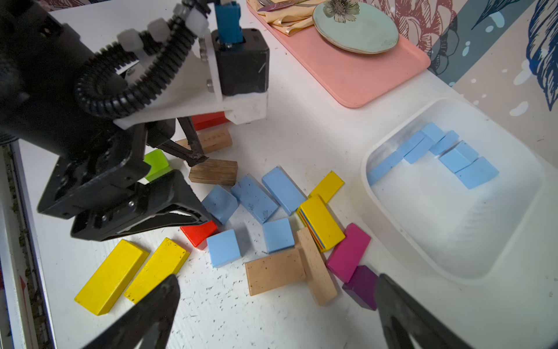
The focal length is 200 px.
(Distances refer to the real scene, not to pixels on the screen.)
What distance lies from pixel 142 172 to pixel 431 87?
0.524 m

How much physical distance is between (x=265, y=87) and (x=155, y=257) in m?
0.204

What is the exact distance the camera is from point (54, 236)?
0.731 feet

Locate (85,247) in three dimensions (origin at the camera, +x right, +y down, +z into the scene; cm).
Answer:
(-21.8, 7.9, 22.2)

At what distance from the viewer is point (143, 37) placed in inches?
3.76

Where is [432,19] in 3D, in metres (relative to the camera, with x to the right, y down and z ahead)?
(0.331, -0.305, 0.418)

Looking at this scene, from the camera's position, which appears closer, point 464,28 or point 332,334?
point 332,334

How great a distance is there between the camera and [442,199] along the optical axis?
0.959 ft

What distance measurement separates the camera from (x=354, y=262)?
22.9 cm

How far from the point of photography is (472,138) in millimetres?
306

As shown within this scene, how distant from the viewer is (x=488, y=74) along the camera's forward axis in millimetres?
387

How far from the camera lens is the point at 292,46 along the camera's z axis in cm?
41.9

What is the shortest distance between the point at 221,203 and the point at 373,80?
37.0cm

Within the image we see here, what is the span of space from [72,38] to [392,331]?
19.9 centimetres

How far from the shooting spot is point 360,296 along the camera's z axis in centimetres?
20.3

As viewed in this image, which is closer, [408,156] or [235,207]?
[235,207]

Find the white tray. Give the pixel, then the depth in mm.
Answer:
(452, 230), 272 mm
